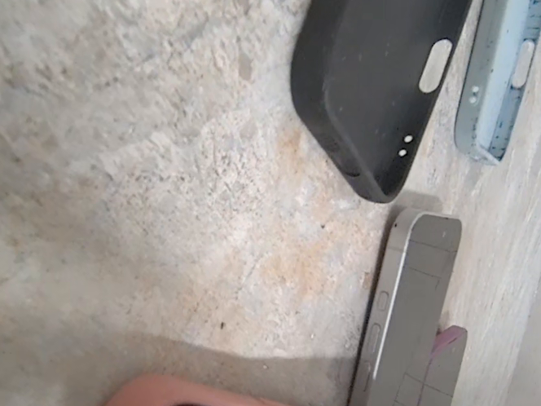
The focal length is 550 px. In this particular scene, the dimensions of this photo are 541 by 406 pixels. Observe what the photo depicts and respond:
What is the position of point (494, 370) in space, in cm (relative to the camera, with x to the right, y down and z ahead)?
(20.4, 14.9, 52.9)

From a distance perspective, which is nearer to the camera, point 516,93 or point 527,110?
point 516,93

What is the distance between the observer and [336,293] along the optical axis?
7.43 inches

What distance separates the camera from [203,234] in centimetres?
12.0

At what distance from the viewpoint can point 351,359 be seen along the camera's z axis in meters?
0.21

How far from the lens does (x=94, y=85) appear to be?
0.09 metres

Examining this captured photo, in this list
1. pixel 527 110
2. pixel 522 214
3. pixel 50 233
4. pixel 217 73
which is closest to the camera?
pixel 50 233

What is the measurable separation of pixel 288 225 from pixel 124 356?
6.2 cm

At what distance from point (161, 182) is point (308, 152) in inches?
2.27

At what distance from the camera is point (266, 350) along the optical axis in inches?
6.02

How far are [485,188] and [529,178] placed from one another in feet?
0.47

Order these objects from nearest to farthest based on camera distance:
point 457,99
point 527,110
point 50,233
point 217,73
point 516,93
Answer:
point 50,233 → point 217,73 → point 457,99 → point 516,93 → point 527,110

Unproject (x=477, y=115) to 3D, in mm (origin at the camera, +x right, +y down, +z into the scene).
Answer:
(89, -34, 260)

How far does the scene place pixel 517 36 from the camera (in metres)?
0.32

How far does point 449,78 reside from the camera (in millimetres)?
249

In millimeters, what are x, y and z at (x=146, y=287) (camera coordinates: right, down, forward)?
(-26, 16, 107)

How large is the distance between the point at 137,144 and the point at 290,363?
9.4cm

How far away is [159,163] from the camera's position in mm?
105

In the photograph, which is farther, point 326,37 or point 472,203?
point 472,203

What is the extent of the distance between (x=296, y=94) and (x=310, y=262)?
0.162ft

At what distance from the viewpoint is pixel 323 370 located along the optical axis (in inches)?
7.49

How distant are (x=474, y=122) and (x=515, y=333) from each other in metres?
0.41
